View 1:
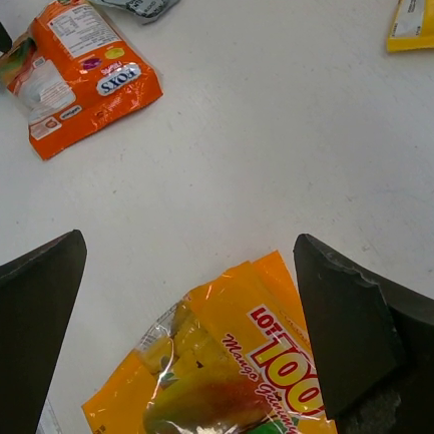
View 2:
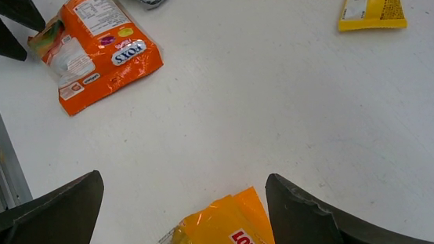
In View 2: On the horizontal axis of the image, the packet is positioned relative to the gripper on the left.
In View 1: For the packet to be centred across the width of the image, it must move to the right.
